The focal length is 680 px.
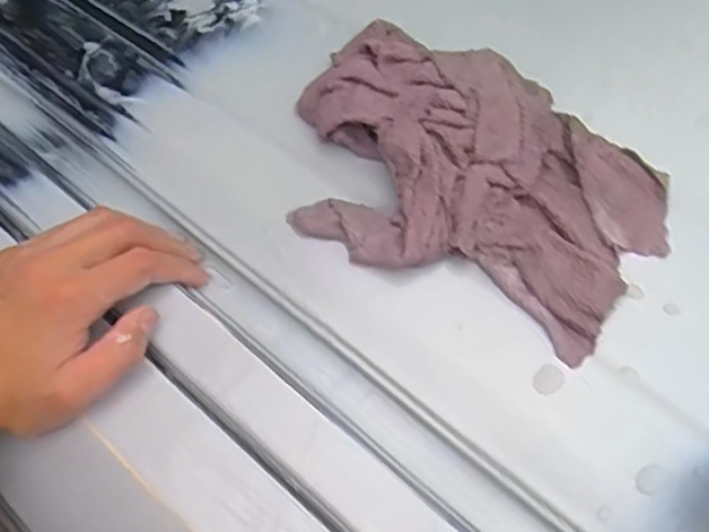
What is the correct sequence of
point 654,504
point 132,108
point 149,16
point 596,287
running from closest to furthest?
point 654,504
point 596,287
point 132,108
point 149,16

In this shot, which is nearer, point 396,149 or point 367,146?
point 396,149

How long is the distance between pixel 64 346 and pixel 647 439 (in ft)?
0.918

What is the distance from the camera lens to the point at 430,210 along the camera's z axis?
1.193 feet

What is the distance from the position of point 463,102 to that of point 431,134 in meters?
0.027

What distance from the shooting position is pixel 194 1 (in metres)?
0.509

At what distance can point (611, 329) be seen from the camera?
1.140 feet

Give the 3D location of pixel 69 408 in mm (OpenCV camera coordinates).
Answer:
(-140, 70, 337)

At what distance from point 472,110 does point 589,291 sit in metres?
0.118

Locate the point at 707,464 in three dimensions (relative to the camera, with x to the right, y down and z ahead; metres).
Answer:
(0.160, 0.090, 0.310)

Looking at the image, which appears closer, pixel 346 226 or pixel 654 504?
pixel 654 504

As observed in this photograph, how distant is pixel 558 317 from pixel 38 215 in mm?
328

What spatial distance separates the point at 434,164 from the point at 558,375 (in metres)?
0.128

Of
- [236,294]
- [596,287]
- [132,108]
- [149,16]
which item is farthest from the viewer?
[149,16]

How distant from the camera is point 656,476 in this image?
308mm

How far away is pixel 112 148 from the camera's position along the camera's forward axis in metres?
0.439

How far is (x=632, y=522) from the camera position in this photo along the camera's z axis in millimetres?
301

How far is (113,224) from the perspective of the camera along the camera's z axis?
36.3cm

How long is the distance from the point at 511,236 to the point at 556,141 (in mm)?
70

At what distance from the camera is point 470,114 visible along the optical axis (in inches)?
14.93

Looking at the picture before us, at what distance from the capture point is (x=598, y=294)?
35.4cm

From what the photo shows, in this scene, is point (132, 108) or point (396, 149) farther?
point (132, 108)

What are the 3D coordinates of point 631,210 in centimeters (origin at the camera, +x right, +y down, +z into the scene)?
(15.5, -3.1, 38.1)
